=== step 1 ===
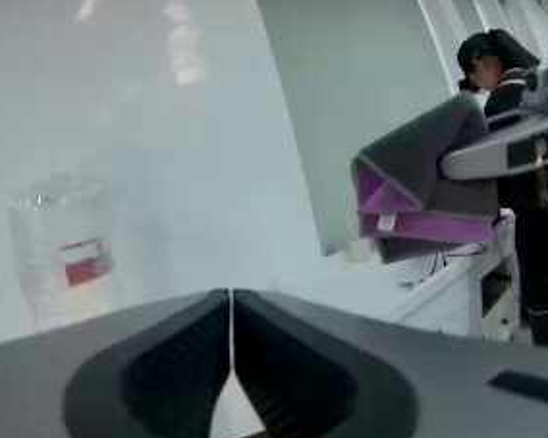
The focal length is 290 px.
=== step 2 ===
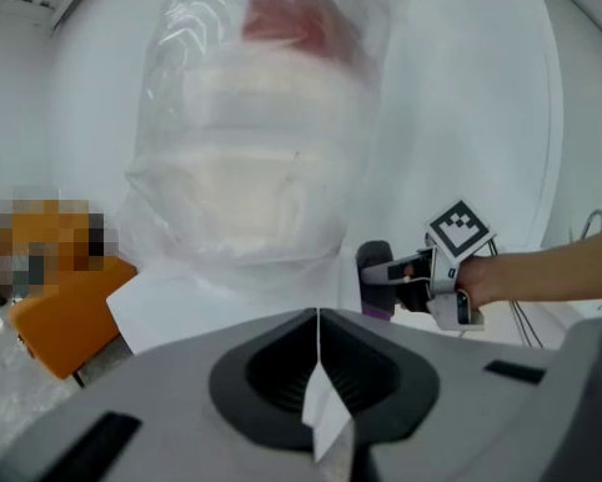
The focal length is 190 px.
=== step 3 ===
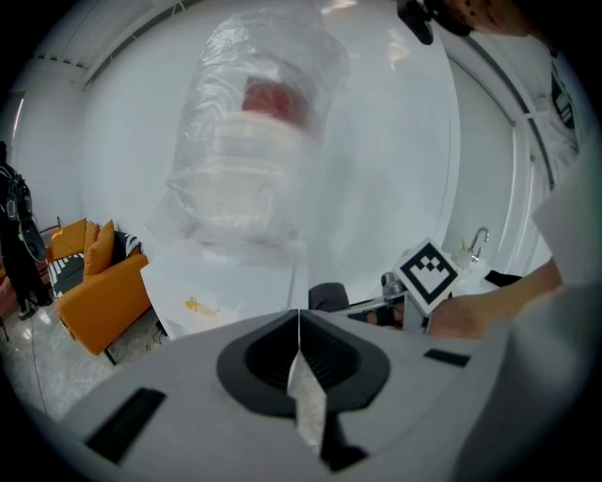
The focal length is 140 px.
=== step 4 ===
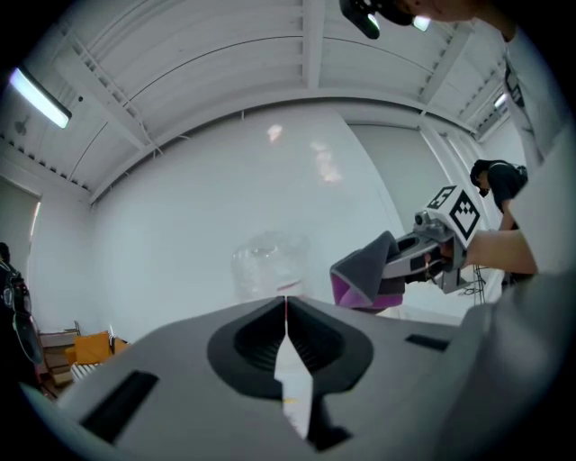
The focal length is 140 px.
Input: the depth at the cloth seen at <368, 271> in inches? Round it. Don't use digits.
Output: Seven inches
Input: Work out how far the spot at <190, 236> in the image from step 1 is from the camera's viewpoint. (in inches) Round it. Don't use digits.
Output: Forty-five inches
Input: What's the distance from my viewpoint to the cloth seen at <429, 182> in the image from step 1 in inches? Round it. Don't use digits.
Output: Nine inches
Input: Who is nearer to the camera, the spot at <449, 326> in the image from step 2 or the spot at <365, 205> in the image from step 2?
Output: The spot at <449, 326> in the image from step 2
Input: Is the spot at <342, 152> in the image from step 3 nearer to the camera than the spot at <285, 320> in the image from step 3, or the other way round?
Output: The spot at <285, 320> in the image from step 3
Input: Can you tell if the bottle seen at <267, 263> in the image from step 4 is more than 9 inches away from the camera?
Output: Yes
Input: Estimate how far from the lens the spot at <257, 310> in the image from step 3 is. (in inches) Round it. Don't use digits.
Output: Seven inches
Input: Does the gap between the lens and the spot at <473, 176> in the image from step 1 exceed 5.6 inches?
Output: Yes
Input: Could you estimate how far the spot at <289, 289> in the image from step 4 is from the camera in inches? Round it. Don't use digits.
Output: Fifteen inches
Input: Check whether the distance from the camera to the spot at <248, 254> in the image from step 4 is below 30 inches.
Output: Yes
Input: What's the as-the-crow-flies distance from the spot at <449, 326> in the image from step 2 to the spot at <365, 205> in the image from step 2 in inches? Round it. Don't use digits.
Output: Fifteen inches
